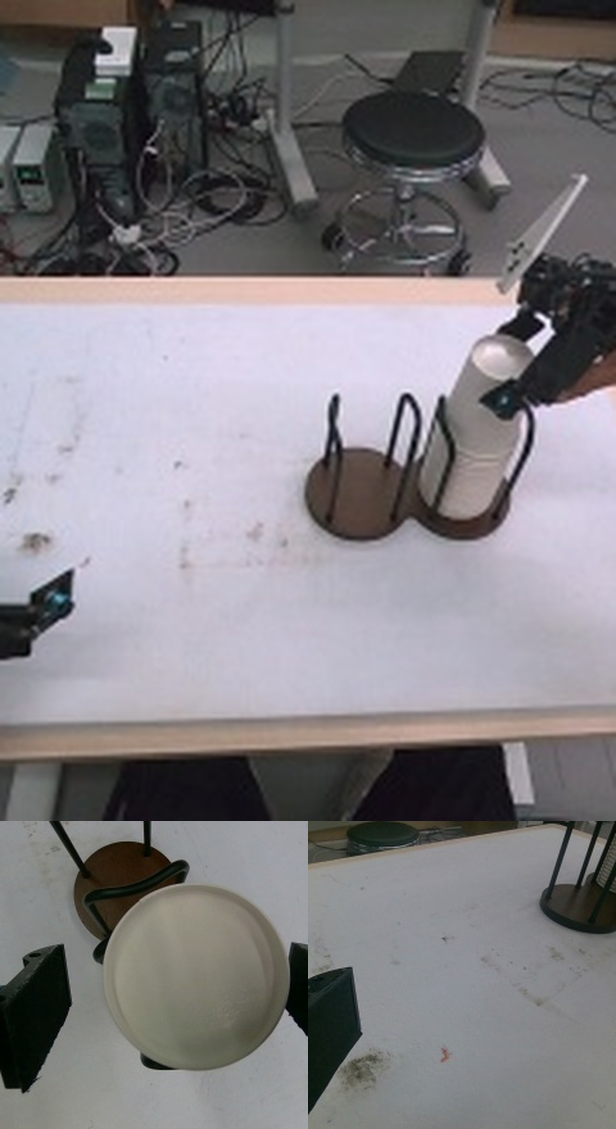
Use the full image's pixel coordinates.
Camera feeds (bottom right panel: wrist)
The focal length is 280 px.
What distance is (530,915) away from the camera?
1.126ft

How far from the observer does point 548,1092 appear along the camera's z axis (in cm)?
17.8

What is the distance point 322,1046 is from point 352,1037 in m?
0.017

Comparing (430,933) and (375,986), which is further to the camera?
(430,933)

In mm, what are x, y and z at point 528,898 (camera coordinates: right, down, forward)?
(89, -103, 375)

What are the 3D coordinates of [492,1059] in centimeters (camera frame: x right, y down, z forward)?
(2.1, 5.8, 19.3)

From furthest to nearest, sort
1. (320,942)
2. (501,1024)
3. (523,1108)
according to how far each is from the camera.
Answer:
(320,942), (501,1024), (523,1108)

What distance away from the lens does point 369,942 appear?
281 millimetres

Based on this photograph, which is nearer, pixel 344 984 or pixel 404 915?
pixel 344 984

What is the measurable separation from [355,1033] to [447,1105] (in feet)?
0.330

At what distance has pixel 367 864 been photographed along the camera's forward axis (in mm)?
427

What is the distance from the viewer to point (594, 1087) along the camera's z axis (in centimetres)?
18.2

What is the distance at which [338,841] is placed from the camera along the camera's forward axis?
82.97 inches

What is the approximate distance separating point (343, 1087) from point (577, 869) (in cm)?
47.5

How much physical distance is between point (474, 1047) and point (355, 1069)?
0.081m

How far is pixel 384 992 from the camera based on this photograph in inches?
9.16

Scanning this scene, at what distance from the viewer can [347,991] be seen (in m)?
0.087
